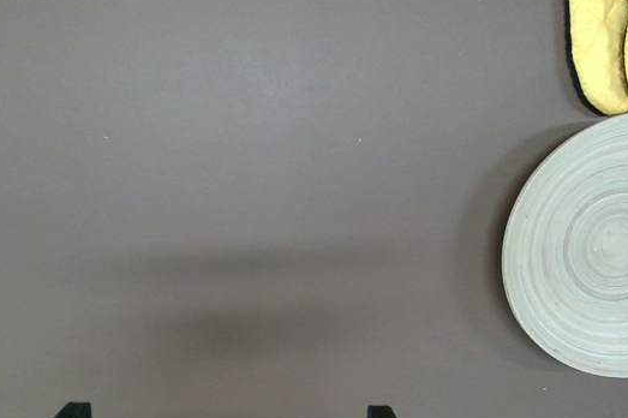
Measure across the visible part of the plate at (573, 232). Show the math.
Physical size: about 25.9 cm
Edges: (571, 138), (571, 365)
Size in pixels = 365 - 138 = 227 px
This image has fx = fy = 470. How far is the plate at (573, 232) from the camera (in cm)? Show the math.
Distance = focal length * physical size / size in pixels = 470 * 25.9 / 227 = 53.6 cm
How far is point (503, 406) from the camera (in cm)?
57.6
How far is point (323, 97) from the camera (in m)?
0.51
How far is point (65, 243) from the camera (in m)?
0.53
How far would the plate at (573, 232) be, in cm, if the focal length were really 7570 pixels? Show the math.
Distance = focal length * physical size / size in pixels = 7570 * 25.9 / 227 = 863.7 cm
